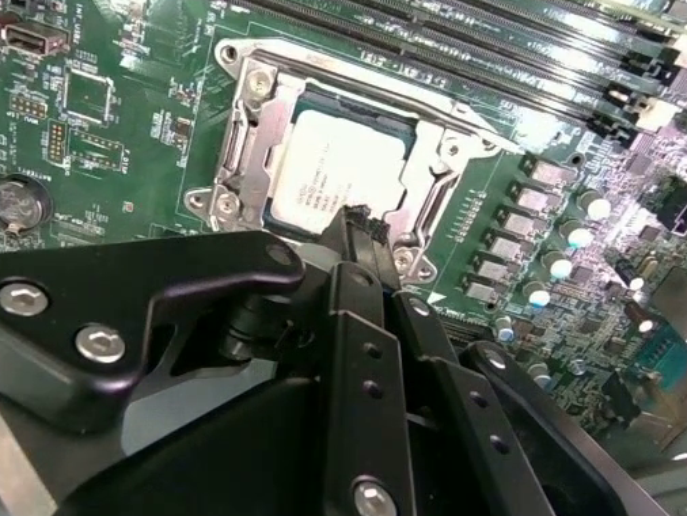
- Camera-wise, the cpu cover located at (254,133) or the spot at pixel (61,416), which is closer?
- the spot at pixel (61,416)
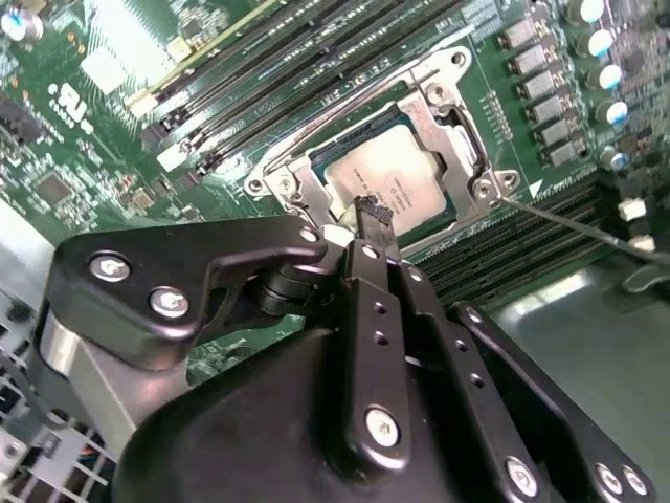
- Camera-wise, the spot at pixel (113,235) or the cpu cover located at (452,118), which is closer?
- the spot at pixel (113,235)
